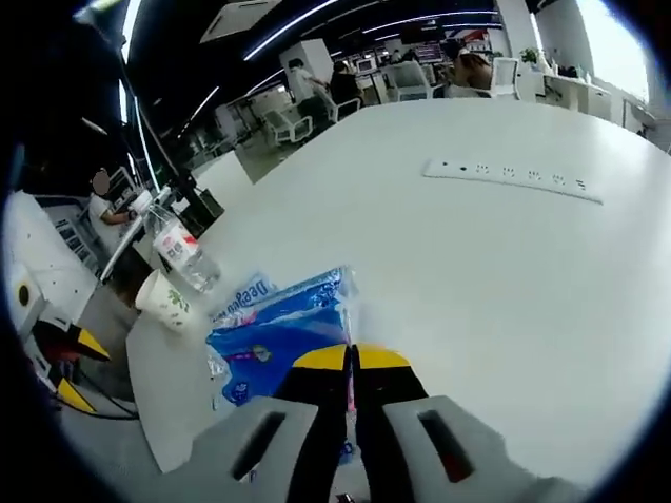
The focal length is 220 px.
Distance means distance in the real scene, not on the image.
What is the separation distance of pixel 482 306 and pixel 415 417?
12.9cm

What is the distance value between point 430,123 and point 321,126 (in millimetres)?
2725

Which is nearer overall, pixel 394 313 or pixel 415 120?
pixel 394 313

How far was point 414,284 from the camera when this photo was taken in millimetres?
184

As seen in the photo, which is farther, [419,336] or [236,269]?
[236,269]

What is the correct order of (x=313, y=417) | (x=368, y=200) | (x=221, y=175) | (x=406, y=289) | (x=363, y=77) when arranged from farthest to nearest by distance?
1. (x=363, y=77)
2. (x=221, y=175)
3. (x=368, y=200)
4. (x=406, y=289)
5. (x=313, y=417)

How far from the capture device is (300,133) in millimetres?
2656

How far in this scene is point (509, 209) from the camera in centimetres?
18.9

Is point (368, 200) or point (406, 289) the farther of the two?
point (368, 200)

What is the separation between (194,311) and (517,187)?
48.5 cm

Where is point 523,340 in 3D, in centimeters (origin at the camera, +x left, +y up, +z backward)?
(-13.4, -6.6, -10.8)

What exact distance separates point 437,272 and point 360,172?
25.0 centimetres

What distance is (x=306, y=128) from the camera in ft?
8.691

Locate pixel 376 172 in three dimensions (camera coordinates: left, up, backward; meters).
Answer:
(-0.068, 0.131, -0.348)

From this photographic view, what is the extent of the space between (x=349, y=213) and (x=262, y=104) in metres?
5.286

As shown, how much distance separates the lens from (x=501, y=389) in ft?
0.309

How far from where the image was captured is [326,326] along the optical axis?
128 millimetres

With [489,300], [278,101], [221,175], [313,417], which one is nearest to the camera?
[313,417]

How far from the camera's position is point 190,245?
0.854 ft

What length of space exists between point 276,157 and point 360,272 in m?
3.838

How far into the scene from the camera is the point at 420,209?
246mm

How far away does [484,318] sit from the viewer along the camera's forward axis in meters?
0.135

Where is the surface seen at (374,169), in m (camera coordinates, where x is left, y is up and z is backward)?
(-0.066, 0.141, -0.361)
